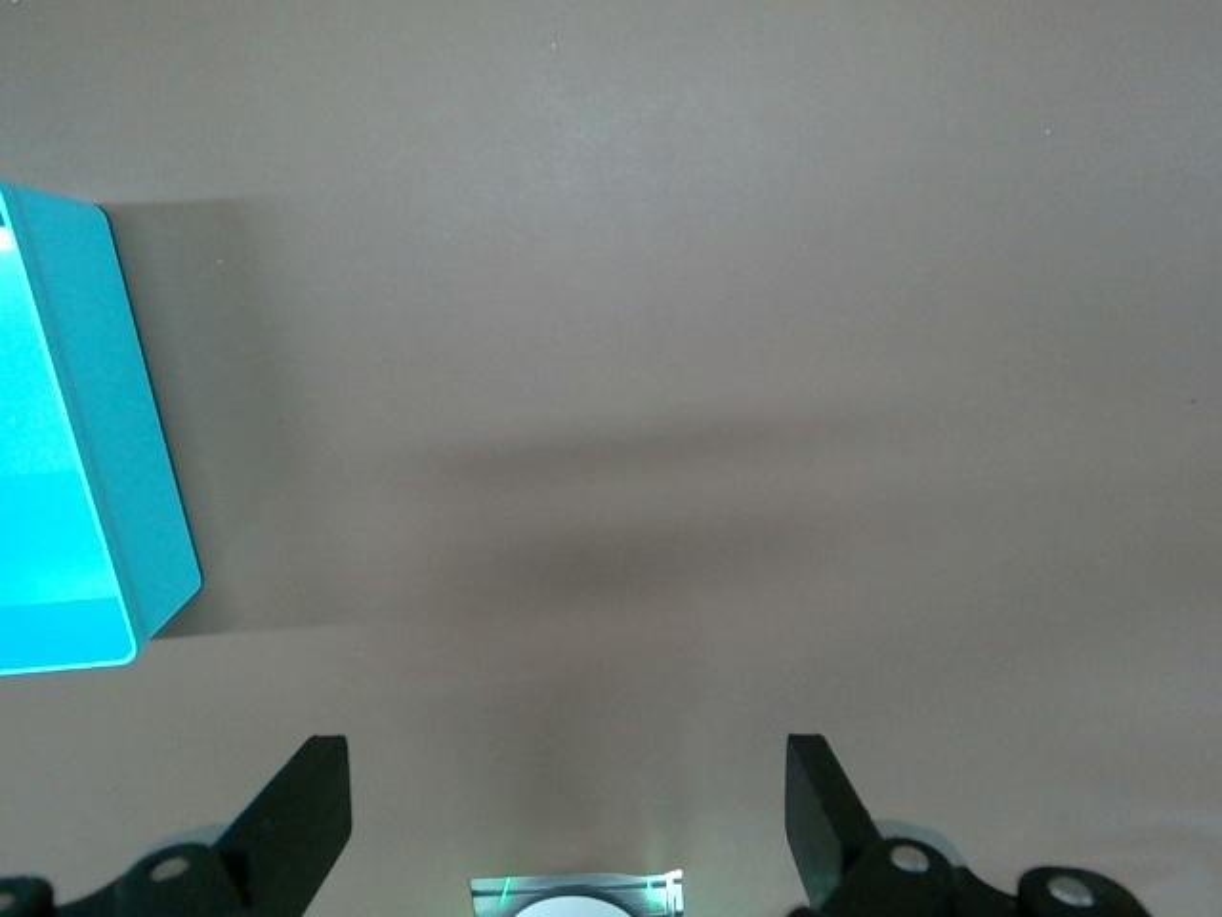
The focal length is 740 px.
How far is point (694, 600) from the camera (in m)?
0.604
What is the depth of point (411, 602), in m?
0.607
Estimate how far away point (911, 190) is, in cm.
51.6
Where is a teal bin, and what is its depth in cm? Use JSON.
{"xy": [86, 574], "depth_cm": 59.5}
